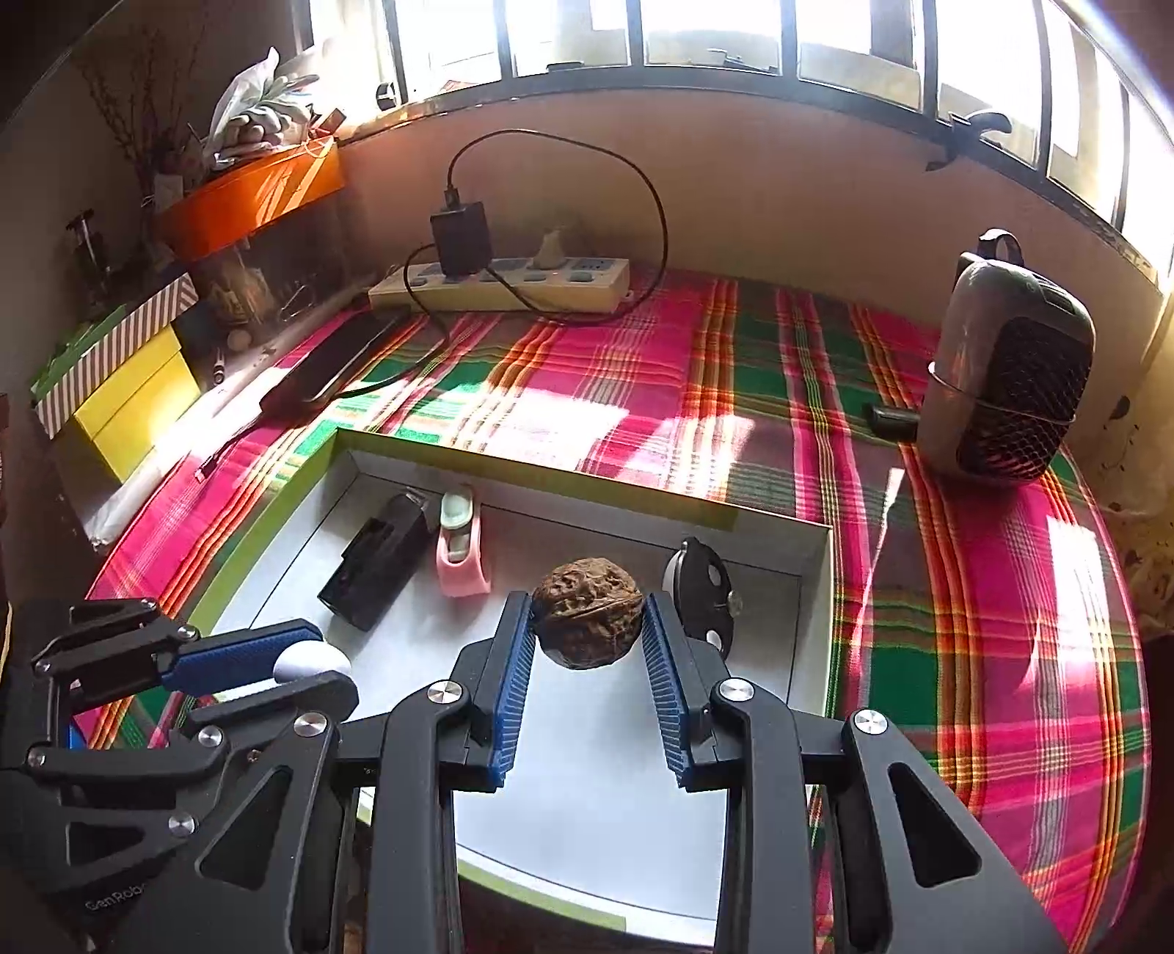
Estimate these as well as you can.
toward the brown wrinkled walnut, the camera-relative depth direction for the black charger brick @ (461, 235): closer
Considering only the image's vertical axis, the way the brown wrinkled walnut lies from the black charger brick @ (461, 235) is down.
